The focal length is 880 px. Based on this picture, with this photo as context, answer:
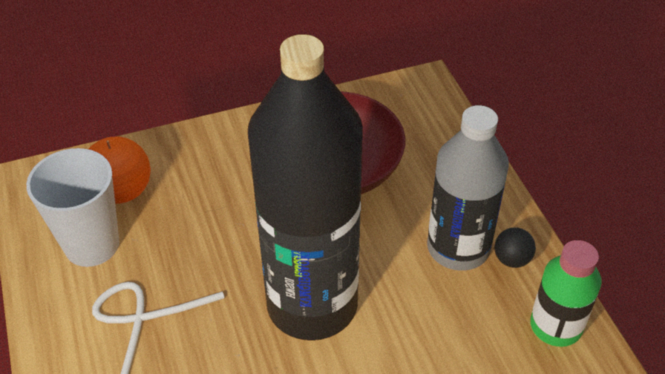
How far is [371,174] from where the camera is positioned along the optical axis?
0.945 metres

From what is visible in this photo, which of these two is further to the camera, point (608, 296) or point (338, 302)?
point (608, 296)

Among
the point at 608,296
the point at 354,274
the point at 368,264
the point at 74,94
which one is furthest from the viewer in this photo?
the point at 74,94

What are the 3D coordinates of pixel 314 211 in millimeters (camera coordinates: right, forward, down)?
(-14, 676, 19)

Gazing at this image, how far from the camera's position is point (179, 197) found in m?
0.932

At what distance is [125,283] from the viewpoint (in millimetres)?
852

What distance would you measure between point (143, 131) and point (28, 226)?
0.170 metres

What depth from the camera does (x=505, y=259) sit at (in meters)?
0.849

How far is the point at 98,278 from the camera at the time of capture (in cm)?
86.4

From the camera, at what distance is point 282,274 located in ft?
2.455

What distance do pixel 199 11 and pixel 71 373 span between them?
152.8 cm

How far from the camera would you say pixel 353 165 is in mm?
666

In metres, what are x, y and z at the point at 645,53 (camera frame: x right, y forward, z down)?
(0.739, 2.076, -0.315)

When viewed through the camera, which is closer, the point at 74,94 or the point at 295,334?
the point at 295,334

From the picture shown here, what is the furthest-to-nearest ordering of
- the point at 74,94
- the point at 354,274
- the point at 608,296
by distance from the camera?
the point at 74,94
the point at 608,296
the point at 354,274

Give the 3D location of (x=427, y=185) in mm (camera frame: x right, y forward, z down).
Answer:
(101, 942, -1)

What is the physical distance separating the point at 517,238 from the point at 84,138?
1.285 metres

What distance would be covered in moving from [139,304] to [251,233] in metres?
0.135

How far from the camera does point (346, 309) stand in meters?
0.803

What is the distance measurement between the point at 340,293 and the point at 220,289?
141 millimetres

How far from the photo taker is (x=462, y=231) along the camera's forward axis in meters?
0.822

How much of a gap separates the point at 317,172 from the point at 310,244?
0.278 feet
